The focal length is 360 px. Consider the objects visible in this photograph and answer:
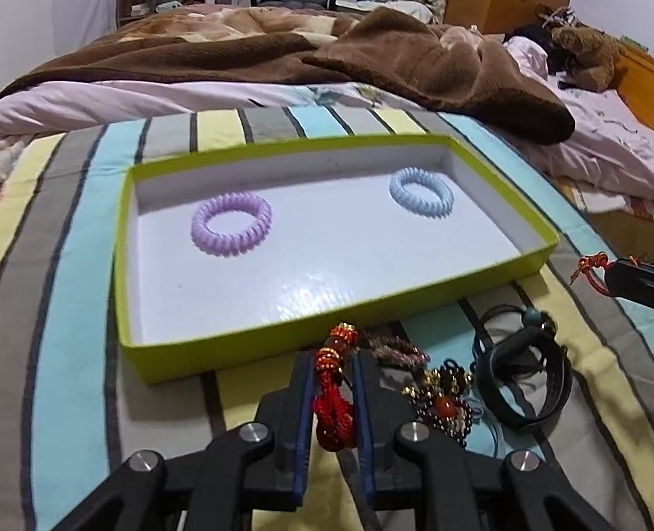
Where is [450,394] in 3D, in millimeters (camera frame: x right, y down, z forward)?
(58, 61, 156)

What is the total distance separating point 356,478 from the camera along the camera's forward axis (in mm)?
136

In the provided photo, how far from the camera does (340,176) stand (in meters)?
0.289

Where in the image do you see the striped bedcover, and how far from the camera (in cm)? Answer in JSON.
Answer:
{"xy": [62, 312], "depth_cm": 16.8}

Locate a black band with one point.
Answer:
(528, 382)

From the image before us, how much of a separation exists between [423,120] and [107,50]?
63.4cm

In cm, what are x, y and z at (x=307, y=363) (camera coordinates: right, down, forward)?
(-0.6, 3.0, 10.8)

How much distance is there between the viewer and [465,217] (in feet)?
0.904

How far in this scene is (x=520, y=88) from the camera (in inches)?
19.80

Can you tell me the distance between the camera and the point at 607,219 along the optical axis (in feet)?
2.089

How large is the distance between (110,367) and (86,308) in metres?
0.045

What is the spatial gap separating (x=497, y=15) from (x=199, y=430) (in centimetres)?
222.5

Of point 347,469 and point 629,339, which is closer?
point 347,469

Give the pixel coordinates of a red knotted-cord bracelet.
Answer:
(334, 408)

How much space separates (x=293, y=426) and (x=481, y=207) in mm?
270

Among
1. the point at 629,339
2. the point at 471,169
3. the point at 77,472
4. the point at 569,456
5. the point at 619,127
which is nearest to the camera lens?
the point at 77,472

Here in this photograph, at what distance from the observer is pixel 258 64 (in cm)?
64.4

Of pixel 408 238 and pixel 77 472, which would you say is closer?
pixel 77 472

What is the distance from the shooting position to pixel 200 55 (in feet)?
1.934

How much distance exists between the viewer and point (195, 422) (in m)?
0.144
